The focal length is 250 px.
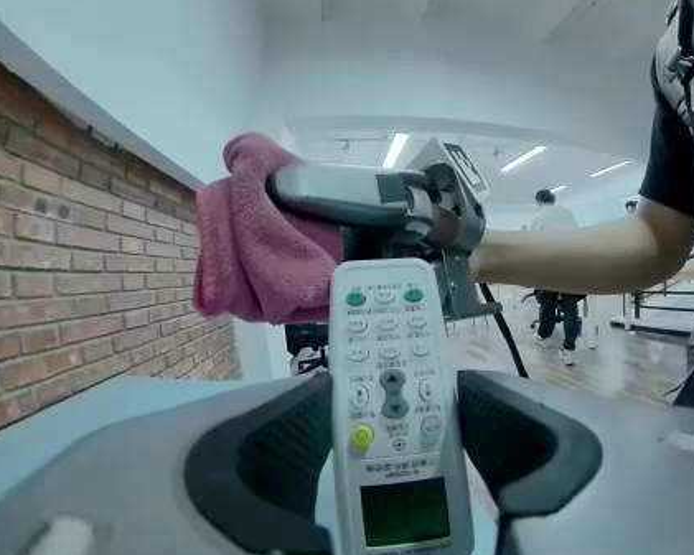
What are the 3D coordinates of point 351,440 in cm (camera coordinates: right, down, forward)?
(0.0, 5.8, 8.2)

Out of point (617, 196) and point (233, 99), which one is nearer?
point (233, 99)

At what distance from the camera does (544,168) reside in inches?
125.02

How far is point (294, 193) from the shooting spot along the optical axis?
11.6 centimetres

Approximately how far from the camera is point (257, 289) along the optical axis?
0.105 meters

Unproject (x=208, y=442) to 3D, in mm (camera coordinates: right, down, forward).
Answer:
(-33, 38, 51)

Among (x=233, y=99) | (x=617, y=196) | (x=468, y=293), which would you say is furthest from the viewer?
(x=617, y=196)

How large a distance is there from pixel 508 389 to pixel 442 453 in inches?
1.33

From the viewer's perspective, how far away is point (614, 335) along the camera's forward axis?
164.8cm

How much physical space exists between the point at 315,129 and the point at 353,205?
6.446ft

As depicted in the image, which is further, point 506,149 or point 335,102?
point 506,149

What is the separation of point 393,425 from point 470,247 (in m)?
0.139

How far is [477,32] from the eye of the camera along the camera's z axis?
1.471 m

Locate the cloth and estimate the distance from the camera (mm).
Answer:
[249, 251], 105 mm

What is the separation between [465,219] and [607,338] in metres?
2.955

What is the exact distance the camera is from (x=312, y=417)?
0.078 meters

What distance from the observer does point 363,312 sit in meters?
0.098

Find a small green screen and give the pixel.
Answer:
[406, 513]

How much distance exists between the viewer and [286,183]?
0.382 ft
